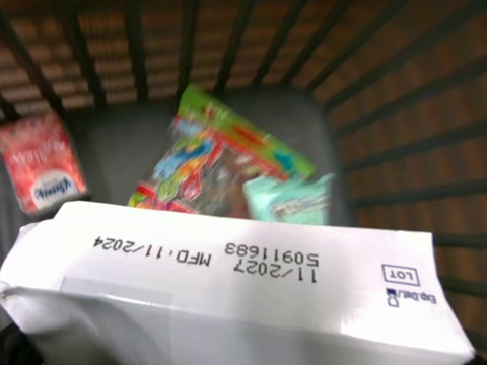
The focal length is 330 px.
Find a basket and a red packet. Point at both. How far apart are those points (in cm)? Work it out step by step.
Basket: pixel (415, 74), depth ≈ 23.0 cm
Red packet: pixel (33, 142), depth ≈ 26.3 cm
Offset across the image ≈ 29.1 cm
Depth offset = 26.3 − 23.0 = 3.3 cm
Total distance = √(offset across the image² + depth offset²) = √(29.1² + 3.3²) = 29.3 cm
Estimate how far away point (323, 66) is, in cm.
29.3
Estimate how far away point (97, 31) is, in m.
0.20
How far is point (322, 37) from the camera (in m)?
0.26
